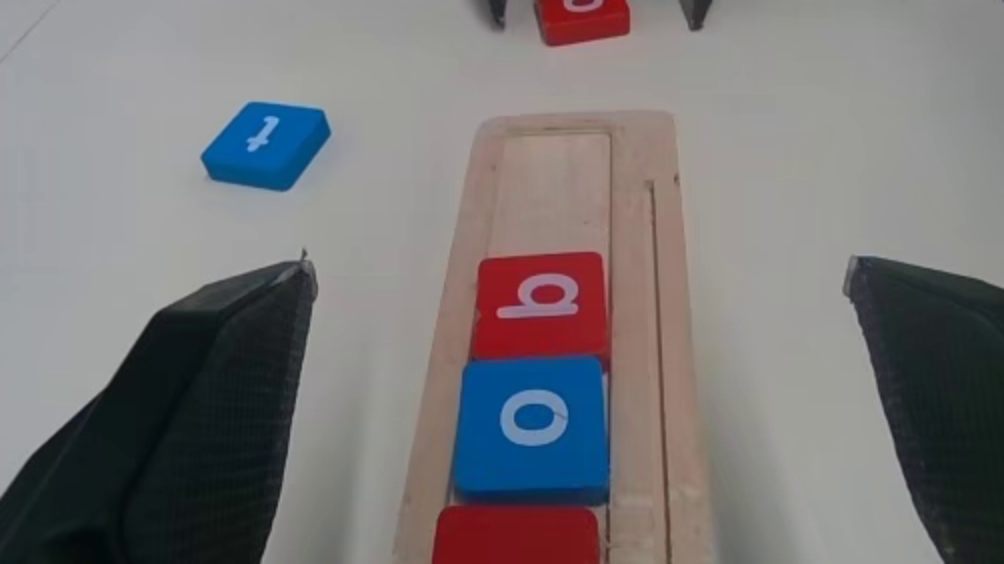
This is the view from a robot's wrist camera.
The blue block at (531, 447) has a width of 0.026 m.
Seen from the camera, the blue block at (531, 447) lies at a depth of 0.134 m.
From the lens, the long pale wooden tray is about 0.186 m away.
